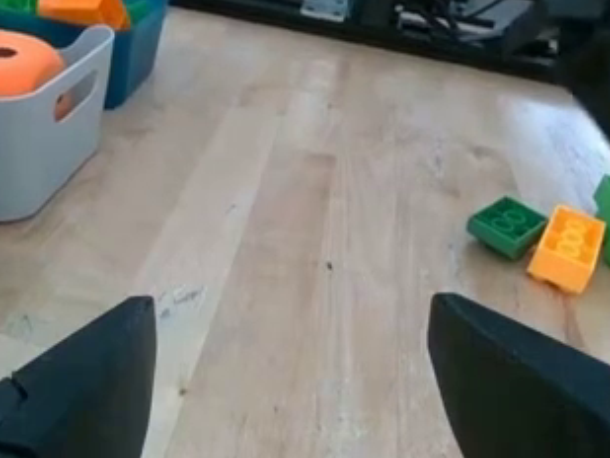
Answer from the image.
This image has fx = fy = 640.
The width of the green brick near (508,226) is 0.04 meters.
